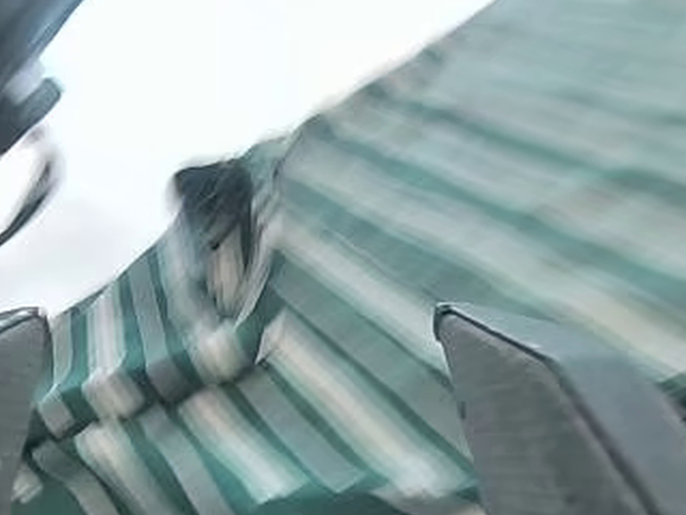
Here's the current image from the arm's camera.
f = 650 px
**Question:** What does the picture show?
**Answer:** A blurry close-up of green, grey and cream striped fabric against a bright white background, with two grey gripper jaws at the bottom.

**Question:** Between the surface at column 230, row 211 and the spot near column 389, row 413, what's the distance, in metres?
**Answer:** The 3D distance between the surface at column 230, row 211 and the spot near column 389, row 413 comes to 0.141 metres.

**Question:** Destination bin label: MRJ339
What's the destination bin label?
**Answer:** MRJ339

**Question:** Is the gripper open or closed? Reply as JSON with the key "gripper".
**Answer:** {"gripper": "open"}

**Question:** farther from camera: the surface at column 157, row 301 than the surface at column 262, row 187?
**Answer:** Nope

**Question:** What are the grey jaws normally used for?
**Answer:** Gripping and holding things

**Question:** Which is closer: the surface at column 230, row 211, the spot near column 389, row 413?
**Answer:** Between the surface at column 230, row 211 and the spot near column 389, row 413, the one more in the foreground is the spot near column 389, row 413.

